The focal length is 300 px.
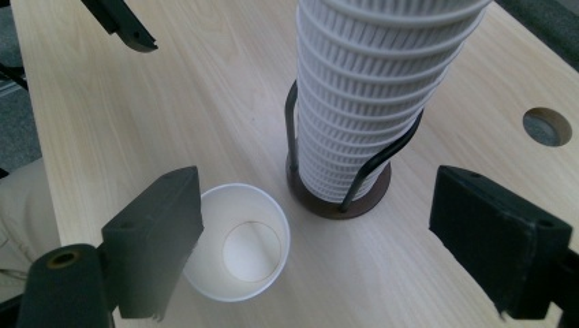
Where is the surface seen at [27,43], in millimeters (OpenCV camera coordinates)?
(-360, -166, 407)

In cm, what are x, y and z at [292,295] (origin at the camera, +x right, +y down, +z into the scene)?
(0.4, 12.1, 27.1)

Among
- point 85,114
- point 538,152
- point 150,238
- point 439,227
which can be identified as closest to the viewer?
point 150,238

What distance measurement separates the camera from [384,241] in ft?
0.938

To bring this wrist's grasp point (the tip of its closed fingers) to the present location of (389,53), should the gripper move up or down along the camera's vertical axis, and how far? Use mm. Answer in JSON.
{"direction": "up", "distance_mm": 48}

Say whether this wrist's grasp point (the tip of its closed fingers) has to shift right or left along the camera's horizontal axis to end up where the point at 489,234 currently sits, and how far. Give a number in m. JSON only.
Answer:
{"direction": "right", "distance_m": 0.041}

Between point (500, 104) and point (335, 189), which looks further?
point (500, 104)

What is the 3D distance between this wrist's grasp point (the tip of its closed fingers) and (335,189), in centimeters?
14.4

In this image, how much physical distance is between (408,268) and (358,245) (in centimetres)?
5.0

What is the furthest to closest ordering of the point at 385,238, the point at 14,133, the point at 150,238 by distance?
the point at 14,133 → the point at 385,238 → the point at 150,238

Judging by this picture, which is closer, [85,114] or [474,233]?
[474,233]

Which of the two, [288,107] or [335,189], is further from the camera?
[335,189]

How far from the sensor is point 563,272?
6.0cm

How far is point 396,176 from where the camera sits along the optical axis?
1.017 feet

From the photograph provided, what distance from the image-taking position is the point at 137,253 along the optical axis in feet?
0.206

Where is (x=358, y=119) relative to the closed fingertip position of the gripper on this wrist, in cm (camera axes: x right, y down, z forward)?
(2.7, -2.9, 4.1)

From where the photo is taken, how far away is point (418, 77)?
0.126 metres

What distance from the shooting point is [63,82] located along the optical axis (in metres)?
0.377

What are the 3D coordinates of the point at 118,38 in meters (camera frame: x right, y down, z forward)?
(-0.233, -0.170, 0.402)

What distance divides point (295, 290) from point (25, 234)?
1.143ft

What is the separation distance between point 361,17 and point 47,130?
0.397 m

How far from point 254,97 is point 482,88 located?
0.884ft

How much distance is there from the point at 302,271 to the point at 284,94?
0.199m

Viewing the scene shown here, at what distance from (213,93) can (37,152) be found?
1.057 metres

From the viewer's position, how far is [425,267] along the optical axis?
27.6 centimetres

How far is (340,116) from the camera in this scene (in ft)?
0.516

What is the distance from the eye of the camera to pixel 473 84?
35.0 centimetres
